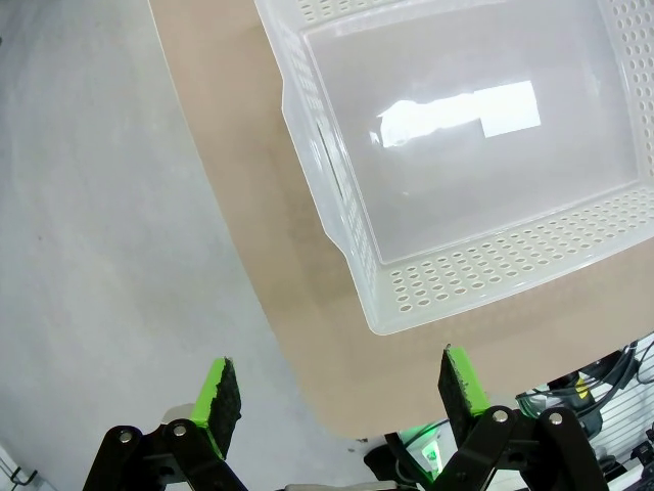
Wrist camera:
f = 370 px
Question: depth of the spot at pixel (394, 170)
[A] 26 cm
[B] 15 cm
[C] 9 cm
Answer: [A] 26 cm

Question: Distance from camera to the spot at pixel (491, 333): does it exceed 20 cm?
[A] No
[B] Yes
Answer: [B] Yes

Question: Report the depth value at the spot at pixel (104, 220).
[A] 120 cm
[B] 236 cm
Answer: [A] 120 cm

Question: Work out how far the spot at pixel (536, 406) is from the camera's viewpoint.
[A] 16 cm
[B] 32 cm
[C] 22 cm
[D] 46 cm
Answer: [D] 46 cm

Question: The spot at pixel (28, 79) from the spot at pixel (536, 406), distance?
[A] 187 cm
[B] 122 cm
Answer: [A] 187 cm

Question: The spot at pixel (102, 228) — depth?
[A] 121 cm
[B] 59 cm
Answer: [A] 121 cm

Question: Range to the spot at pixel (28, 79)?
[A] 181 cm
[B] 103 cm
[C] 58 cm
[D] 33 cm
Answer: [B] 103 cm

